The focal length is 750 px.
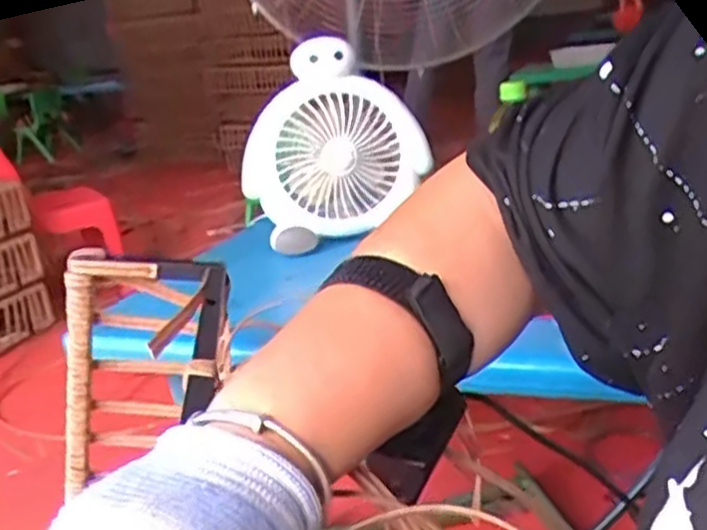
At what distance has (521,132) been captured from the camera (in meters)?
0.376

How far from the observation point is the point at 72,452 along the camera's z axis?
2.254 ft

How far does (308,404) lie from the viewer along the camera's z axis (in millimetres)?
304

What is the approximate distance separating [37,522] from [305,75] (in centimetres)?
96.1

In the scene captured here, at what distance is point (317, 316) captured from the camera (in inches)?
13.56

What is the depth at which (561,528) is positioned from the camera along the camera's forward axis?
124.9cm

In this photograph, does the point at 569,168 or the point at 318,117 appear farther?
the point at 318,117

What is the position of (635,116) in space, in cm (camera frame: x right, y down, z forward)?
(11.4, -6.0, 30.5)

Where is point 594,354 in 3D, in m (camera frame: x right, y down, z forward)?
(0.120, 0.045, 0.376)

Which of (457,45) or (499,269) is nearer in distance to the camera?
(499,269)

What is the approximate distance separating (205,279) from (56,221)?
5.795 ft

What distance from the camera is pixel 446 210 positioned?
0.386 meters

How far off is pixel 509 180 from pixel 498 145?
0.023 m

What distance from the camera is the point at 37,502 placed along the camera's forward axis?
143.3 centimetres

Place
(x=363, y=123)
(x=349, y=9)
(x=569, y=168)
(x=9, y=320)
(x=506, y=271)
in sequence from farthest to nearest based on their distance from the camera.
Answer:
1. (x=9, y=320)
2. (x=349, y=9)
3. (x=363, y=123)
4. (x=506, y=271)
5. (x=569, y=168)

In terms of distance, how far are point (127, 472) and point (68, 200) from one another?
216.4cm

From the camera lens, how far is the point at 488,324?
14.54 inches

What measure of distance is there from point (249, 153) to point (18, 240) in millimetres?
1326

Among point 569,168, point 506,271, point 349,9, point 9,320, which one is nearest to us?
point 569,168

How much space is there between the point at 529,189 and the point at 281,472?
18.0 centimetres

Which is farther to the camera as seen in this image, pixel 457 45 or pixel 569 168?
pixel 457 45

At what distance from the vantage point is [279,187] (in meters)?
1.058

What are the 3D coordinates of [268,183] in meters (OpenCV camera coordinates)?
(-0.118, -0.113, 1.046)
